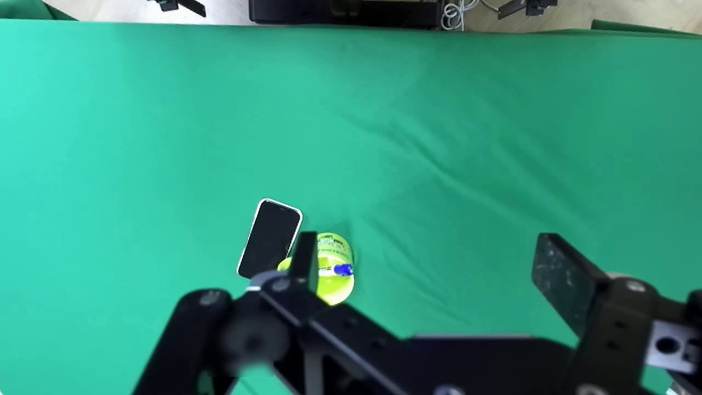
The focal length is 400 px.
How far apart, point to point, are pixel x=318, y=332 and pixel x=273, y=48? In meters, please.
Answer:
I'd say 0.584m.
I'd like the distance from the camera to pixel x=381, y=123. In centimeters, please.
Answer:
I'd say 63.6cm.
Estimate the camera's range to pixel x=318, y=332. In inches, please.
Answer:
About 3.5in from the camera.
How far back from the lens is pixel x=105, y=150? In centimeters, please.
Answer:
Its depth is about 64.5cm.
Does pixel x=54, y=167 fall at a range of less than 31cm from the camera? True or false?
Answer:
false
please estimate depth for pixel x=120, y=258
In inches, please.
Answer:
Estimated at 27.5in.
